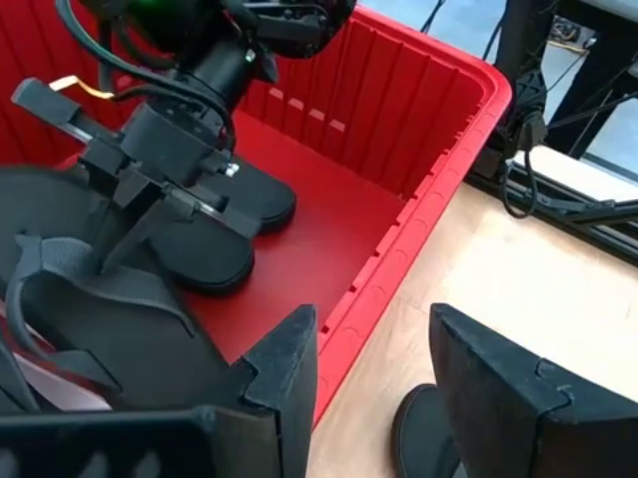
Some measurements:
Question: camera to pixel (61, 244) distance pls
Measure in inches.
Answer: 12.4 in

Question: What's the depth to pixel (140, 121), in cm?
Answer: 26.9 cm

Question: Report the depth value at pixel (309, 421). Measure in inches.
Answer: 3.4 in

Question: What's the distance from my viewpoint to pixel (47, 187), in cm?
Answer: 34.4 cm

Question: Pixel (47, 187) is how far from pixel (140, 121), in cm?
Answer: 13.2 cm

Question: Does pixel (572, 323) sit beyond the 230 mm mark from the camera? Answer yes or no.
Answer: yes

